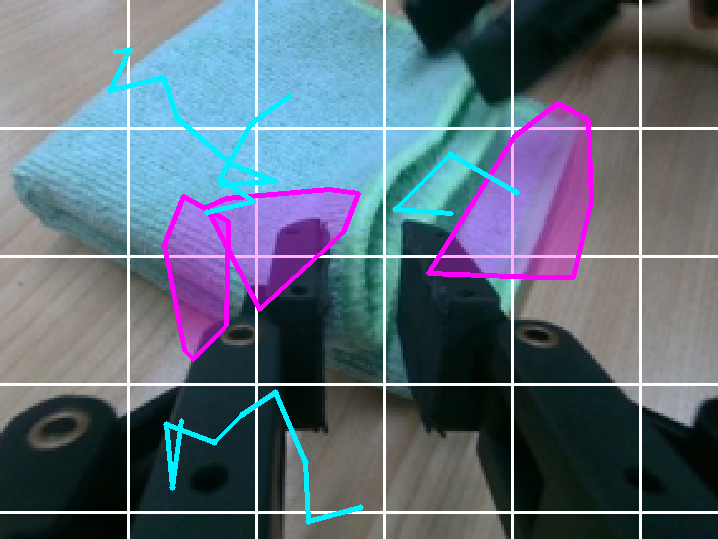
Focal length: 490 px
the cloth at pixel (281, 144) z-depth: 13.5 centimetres.
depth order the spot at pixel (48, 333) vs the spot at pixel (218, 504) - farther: The spot at pixel (48, 333).
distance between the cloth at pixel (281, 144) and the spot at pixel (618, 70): 15.7 centimetres.
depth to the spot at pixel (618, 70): 20.9 centimetres.
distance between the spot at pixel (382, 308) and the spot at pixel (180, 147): 6.7 centimetres.
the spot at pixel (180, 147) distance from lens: 12.3 centimetres.
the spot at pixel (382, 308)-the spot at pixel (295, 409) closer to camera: The spot at pixel (295, 409).
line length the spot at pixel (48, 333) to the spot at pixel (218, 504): 10.5 centimetres.
